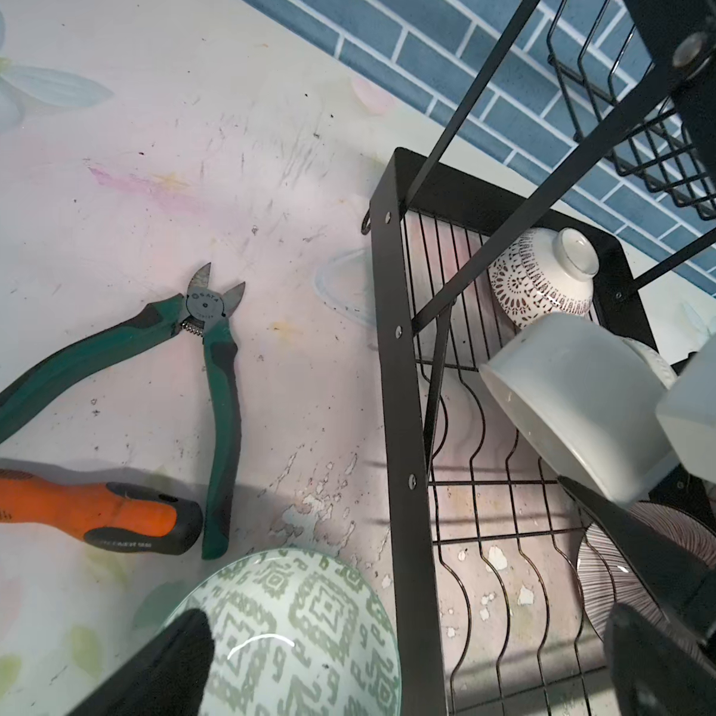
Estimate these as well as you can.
With sorted(objs, key=lambda o: o.x), would the screwdriver @ [74, 512] appear before or after a detection at the image's centre column?
Answer:
Before
If I add a logo on one half, which half keeps it off the part of the striped bowl @ [605, 574], left or right?
Answer:
Left
Which side should I shove the white bowl @ [571, 397] from, right or left, so it slides out of the frame across the closer side edge?
Answer:
Left
In the camera image, with column numbers increasing rightward, does the screwdriver @ [74, 512] have a larger or smaller column number than the gripper?
Answer:
Smaller
